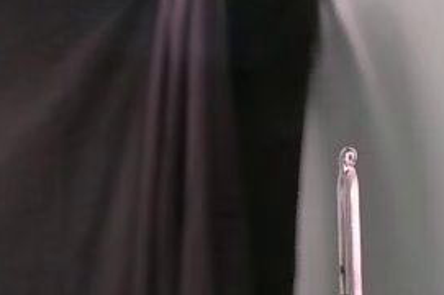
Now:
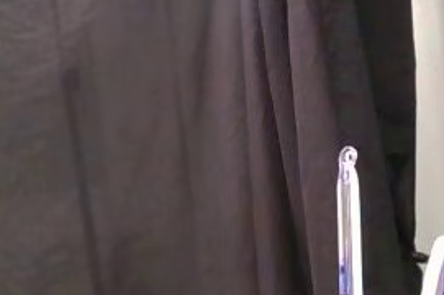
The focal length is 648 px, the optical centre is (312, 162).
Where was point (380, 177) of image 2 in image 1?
out of view
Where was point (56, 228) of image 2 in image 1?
out of view
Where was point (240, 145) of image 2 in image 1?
out of view
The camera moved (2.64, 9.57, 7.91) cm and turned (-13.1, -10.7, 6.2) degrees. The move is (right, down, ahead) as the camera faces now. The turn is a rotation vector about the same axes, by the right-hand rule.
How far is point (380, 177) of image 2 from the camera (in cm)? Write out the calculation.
Same point in image 1: out of view, so can't triangulate
Estimated depth ≈ 95.2 cm
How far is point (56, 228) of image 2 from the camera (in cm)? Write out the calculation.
Same point in image 1: out of view, so can't triangulate
Estimated depth ≈ 115.6 cm
